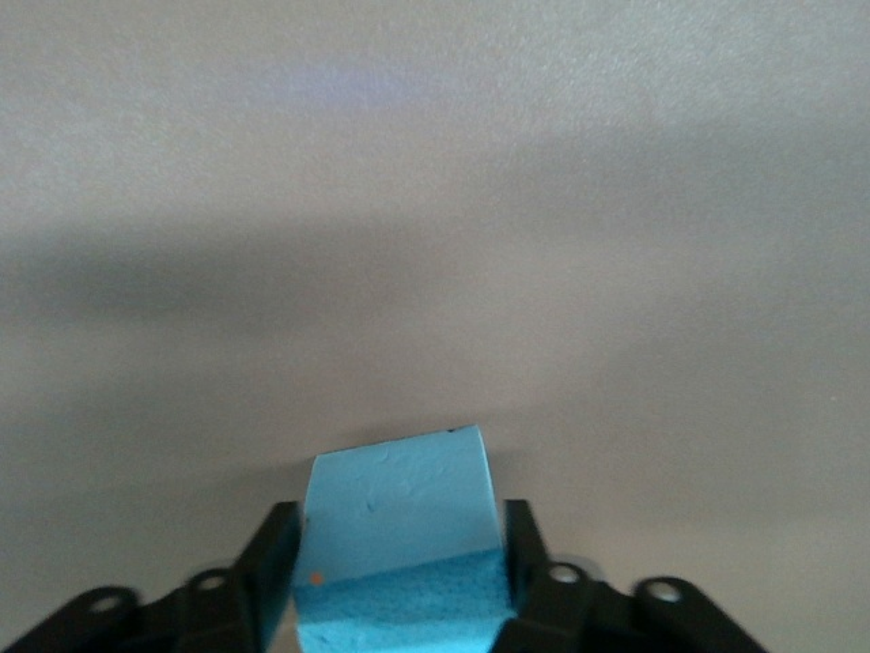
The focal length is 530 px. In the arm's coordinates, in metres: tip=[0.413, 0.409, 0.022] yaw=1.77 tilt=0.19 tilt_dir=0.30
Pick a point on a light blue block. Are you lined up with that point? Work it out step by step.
Light blue block: pixel (394, 524)
Going straight down, the gripper lands at: (403, 520)
Gap right in the image ≈ -0.001 m
Gap up in the image ≈ 0.010 m
Image right, in the arm's axes = (cos(yaw), sin(yaw)) = (cos(1.77), sin(1.77)) = (-0.198, 0.980)
Image up, in the arm's axes = (-sin(yaw), cos(yaw)) = (-0.980, -0.198)
Move = gap right · image right + gap up · image up = -0.001 · (-0.198, 0.980) + 0.010 · (-0.980, -0.198) = (-0.010, -0.003) m
New position = tip + move = (0.413, 0.409) + (-0.010, -0.003) = (0.403, 0.406) m
Distance to move = √((-0.010)² + (-0.003)²) = 0.010 m
Lined up (within 0.02 m)? 0.010 < 0.02, so yes
